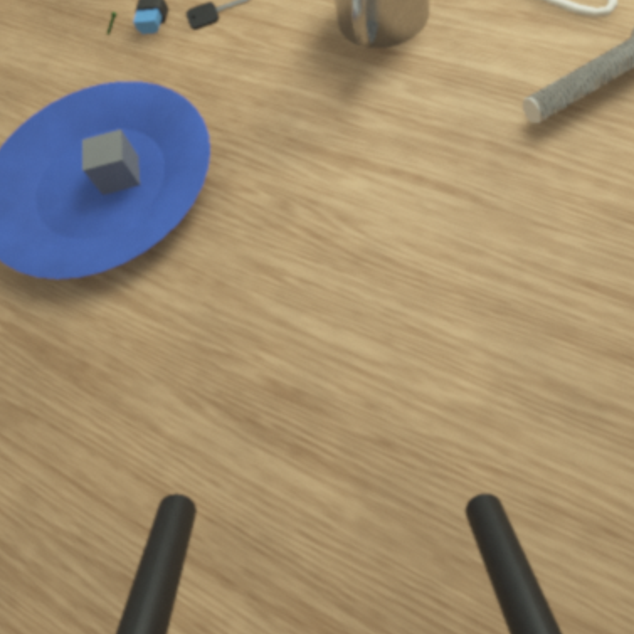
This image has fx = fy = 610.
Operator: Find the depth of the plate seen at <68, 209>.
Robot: approx. 46.8 centimeters
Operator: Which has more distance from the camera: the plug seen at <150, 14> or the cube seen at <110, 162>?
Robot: the plug
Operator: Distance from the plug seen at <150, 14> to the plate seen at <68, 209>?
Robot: approx. 20.2 centimeters
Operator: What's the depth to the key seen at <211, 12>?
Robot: approx. 54.1 centimeters
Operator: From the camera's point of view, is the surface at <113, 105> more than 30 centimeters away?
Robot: yes
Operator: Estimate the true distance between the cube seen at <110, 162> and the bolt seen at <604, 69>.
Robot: approx. 35.5 centimeters
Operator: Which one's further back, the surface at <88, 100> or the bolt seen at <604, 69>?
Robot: the surface at <88, 100>
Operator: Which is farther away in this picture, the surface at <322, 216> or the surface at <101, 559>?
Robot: the surface at <322, 216>
